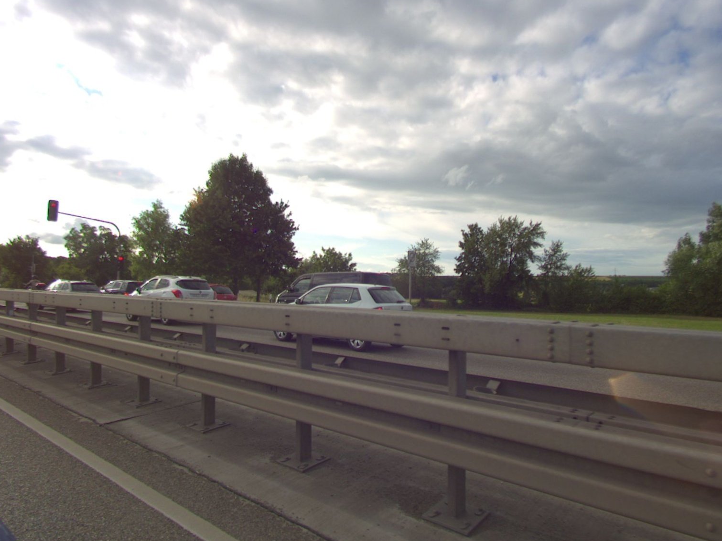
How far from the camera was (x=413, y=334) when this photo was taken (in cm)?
1087

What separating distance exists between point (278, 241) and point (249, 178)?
5.74 m

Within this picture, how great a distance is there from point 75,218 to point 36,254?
33700 mm

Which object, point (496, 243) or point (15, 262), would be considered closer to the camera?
point (15, 262)

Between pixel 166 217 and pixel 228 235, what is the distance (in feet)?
28.3

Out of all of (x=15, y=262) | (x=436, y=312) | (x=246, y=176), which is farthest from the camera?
(x=15, y=262)

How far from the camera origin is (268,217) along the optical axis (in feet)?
131

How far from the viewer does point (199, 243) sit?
33.3m

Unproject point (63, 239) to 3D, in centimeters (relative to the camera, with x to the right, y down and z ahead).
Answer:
(-4964, -493, 7824)

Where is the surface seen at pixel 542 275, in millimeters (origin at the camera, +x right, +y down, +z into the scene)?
(27601, 657, 73412)

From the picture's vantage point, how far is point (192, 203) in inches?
1422

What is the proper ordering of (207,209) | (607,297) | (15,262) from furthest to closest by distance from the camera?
1. (607,297)
2. (15,262)
3. (207,209)

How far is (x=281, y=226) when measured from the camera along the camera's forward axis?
37.7m

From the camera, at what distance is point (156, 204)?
4138cm

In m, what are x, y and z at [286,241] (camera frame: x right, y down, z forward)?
(-6.65, -2.53, 42.36)

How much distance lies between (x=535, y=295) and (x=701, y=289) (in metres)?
20.4

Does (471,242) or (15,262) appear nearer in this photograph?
(15,262)

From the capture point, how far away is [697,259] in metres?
67.3

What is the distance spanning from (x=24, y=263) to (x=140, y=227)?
31.4 metres

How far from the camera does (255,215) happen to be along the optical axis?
3836 centimetres

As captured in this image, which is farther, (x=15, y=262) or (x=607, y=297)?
(x=607, y=297)

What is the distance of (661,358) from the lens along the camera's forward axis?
35.7 ft

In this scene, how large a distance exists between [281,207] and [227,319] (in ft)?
61.6
